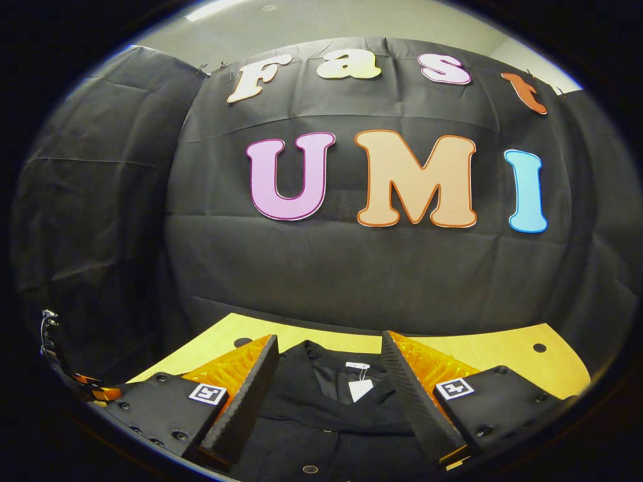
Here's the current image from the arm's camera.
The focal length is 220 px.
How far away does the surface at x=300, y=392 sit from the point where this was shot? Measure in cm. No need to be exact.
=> 31 cm
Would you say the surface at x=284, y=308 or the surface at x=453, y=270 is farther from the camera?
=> the surface at x=284, y=308
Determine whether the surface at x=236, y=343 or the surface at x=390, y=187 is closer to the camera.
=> the surface at x=236, y=343
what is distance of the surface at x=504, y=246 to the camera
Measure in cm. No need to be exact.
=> 48 cm
